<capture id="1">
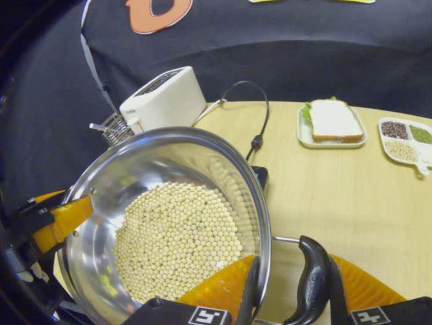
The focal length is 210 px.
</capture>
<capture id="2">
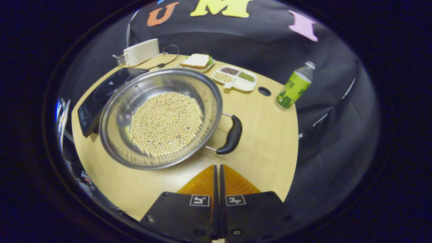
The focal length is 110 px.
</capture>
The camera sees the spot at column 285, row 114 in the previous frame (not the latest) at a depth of forty-nine centimetres.
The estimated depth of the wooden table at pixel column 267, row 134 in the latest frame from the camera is twenty-six centimetres.
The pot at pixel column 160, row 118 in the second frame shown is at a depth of twenty-two centimetres.
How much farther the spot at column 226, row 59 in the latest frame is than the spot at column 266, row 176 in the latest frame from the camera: thirty-five centimetres.
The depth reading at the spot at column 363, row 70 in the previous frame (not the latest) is forty-three centimetres.
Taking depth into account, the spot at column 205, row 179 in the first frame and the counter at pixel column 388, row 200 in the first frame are thirty centimetres apart.
